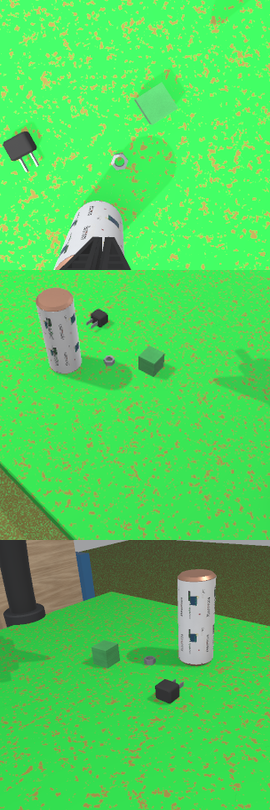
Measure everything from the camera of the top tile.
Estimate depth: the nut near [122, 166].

0.337 metres

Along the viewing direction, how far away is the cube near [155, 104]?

0.312 metres

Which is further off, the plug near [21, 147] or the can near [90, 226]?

the plug

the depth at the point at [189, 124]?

0.346 metres

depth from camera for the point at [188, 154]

0.348 metres

